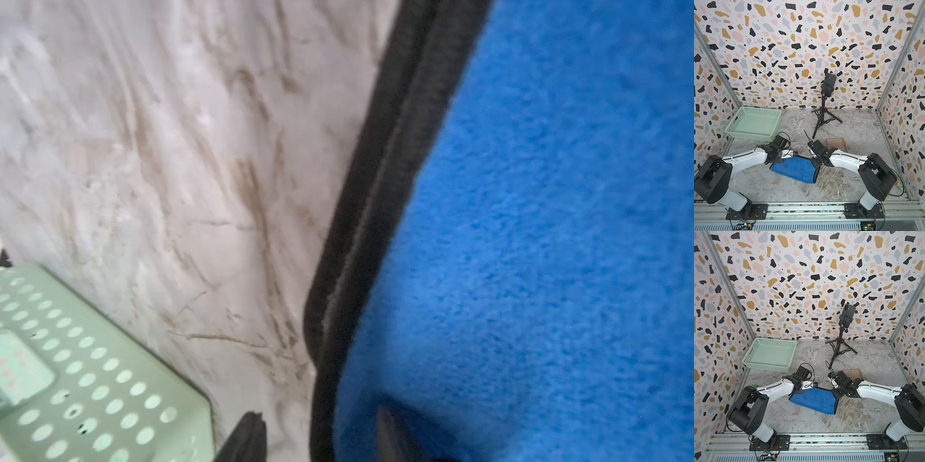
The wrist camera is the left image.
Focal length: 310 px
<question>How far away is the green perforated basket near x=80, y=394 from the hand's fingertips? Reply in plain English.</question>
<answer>The gap is 17.9 cm.</answer>
